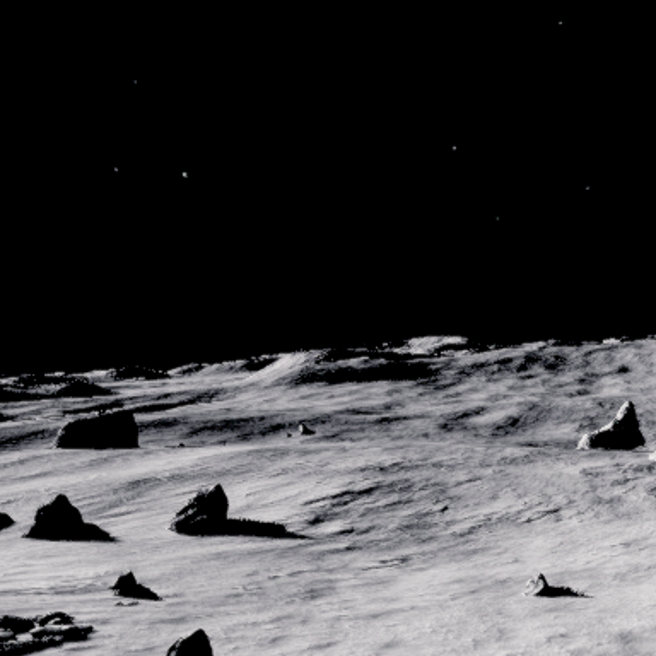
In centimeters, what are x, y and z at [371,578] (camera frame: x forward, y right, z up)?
(1582, 137, -770)

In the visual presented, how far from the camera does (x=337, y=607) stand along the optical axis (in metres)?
12.3

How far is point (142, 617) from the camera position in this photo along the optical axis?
39.3ft

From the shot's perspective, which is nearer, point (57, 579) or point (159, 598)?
point (159, 598)

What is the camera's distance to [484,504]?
1089 inches

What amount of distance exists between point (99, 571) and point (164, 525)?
1148cm

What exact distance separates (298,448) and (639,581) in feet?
172

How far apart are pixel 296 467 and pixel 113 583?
32.6 m

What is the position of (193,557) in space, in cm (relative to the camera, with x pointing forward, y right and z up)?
(2054, -484, -875)

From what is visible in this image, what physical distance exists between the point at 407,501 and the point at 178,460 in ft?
126

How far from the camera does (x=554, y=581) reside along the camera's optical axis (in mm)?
13702

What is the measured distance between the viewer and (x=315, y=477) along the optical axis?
4130 centimetres

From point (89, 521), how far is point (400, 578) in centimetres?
2546

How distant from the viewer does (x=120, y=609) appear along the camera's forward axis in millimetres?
12936

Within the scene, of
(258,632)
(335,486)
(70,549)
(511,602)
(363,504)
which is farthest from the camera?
(335,486)

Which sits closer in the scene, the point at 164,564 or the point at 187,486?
the point at 164,564

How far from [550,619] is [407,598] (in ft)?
13.3

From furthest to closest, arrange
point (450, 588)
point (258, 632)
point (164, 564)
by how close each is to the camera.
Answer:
point (164, 564) > point (450, 588) > point (258, 632)

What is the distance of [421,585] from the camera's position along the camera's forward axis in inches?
570

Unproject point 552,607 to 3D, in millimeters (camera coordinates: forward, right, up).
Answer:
(10776, 4918, -6187)

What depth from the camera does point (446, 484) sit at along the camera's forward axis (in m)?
34.3

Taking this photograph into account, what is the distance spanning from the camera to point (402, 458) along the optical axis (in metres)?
48.1
